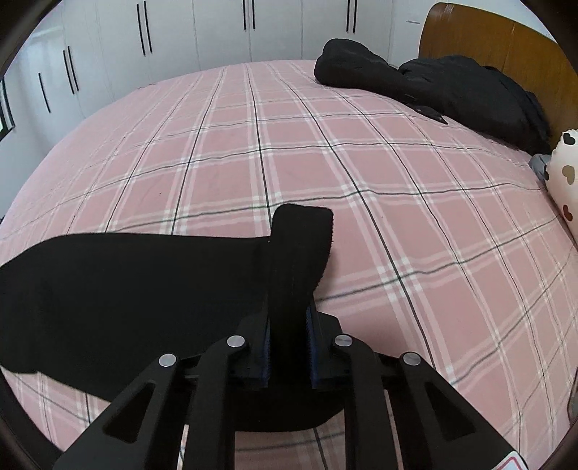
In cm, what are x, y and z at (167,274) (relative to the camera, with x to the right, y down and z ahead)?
(-8.3, 2.0, 13.3)

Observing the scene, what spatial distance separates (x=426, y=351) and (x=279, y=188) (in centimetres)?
18.6

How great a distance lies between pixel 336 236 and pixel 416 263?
0.07m

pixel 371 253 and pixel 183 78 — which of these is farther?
pixel 183 78

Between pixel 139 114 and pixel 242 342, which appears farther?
pixel 139 114

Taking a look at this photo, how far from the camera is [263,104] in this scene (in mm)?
355

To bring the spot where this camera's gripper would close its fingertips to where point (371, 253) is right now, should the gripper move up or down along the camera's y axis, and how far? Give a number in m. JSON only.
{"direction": "up", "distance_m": 0.029}

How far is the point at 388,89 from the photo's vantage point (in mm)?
395

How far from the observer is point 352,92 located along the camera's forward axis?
415 millimetres

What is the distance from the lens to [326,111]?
0.33 meters

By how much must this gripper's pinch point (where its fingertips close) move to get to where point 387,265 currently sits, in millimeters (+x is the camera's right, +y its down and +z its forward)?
(72, -20, 31)

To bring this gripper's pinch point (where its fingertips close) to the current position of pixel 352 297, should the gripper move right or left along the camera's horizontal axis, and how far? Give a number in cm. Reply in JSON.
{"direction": "right", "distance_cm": 4.0}

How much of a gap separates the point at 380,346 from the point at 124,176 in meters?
0.34

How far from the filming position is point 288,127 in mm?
290

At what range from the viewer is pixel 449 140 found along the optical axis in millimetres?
306

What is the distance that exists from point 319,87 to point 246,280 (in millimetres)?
508

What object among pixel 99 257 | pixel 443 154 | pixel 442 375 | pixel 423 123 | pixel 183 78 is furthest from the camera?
pixel 183 78

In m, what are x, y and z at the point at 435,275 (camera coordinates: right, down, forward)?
(0.118, 0.025, 0.155)

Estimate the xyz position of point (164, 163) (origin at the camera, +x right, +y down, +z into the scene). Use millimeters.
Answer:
(-164, -105, 243)

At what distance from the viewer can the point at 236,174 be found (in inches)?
8.74

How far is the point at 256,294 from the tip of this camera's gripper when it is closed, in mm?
23

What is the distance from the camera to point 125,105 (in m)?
0.53

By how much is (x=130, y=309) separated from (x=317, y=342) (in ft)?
0.40

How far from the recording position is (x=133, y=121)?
0.38 m

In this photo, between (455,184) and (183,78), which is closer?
(455,184)

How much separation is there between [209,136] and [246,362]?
304 millimetres

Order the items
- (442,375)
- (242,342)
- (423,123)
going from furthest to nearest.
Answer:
(423,123) → (442,375) → (242,342)
